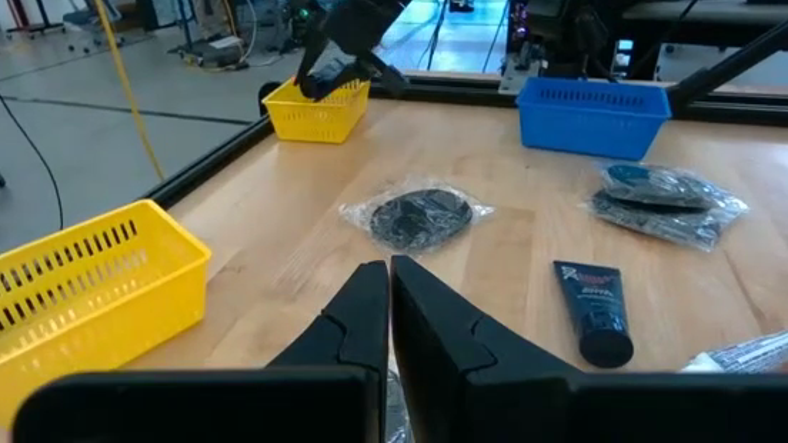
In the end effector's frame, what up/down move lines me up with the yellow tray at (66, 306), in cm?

The up/down offset of the yellow tray at (66, 306) from the tool axis, in the end effector's frame, is 14.2 cm down.

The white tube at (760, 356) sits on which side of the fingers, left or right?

To reach the white tube at (760, 356), the hand has to go right.

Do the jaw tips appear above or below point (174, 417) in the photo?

In the photo, the jaw tips are above point (174, 417).

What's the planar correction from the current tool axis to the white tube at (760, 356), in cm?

The sideways and vertical offset from the gripper's axis to the white tube at (760, 356) is 20.7 cm right and 10.6 cm down.

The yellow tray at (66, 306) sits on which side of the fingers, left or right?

To reach the yellow tray at (66, 306), the hand has to go left.

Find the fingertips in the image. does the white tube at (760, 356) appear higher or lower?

In the image, the white tube at (760, 356) appears lower than the fingertips.

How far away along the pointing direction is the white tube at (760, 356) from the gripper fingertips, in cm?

The remaining forward travel before the fingers are even with the white tube at (760, 356) is 9.8 cm.

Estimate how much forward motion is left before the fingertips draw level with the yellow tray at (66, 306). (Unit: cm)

Along where the gripper points, the separation between its tips and the yellow tray at (66, 306) is 19.4 cm.

